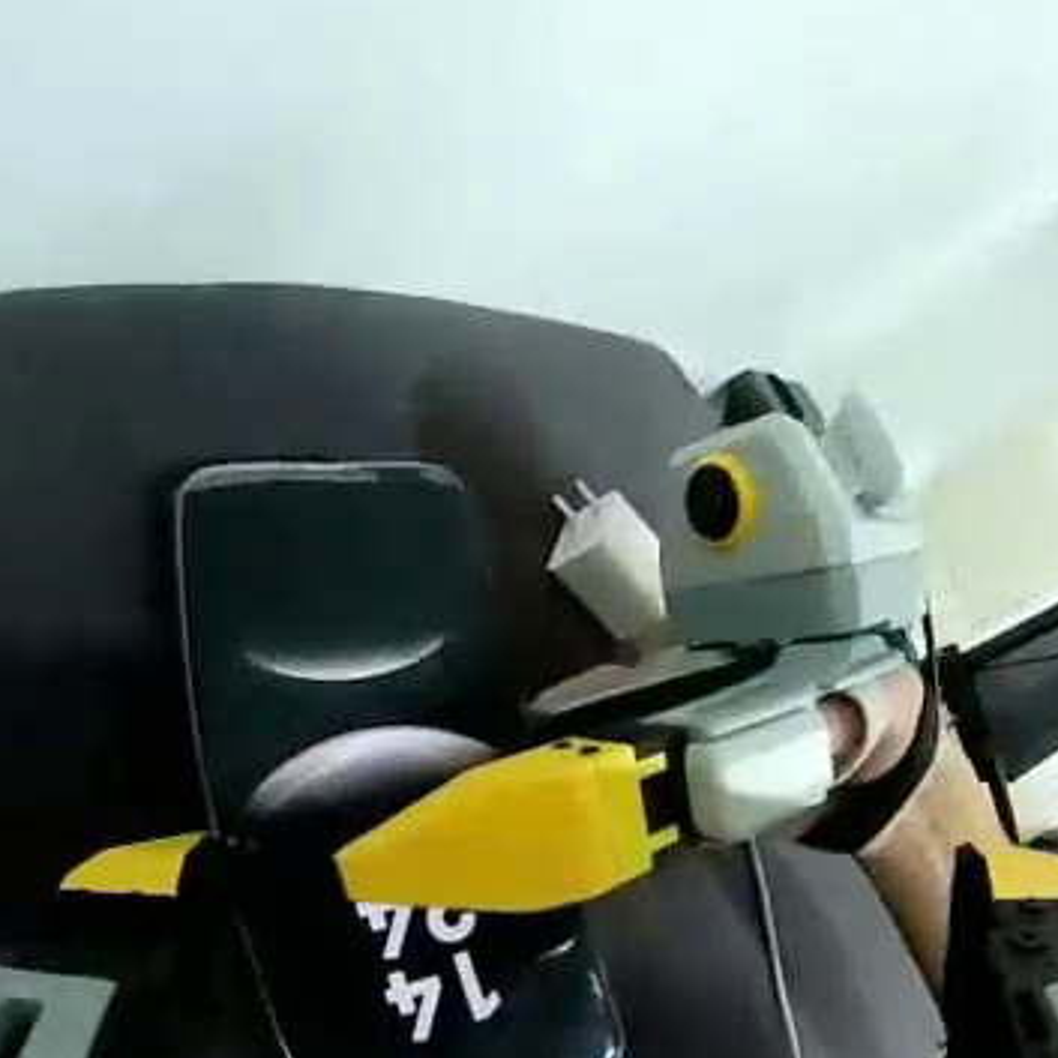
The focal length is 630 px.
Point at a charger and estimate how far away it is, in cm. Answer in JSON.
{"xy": [603, 552], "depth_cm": 24.6}
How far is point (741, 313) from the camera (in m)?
0.710
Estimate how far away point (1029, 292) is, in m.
1.582
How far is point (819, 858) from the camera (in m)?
0.340
